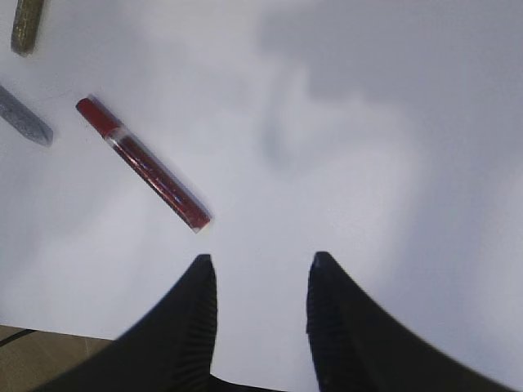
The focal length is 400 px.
Q: If arms enter from the left and right edges of the photo and the nearer arm always does the grasp, should the right arm take the silver pen near (25, 118)?
A: No
Q: If the image were rotated 90 degrees clockwise, would the gold pen near (27, 25) be below or above the red pen near (143, 162)?
A: Above
Q: Which way should the camera pan to push the silver pen near (25, 118) out of the frame as quickly as possible: left or right?
A: Right
Q: From the camera's view, which side of the red pen near (143, 162) faces away from the gold pen near (27, 25), right or left, so a sideways reach there won't hit the gold pen near (27, 25)?
A: Right
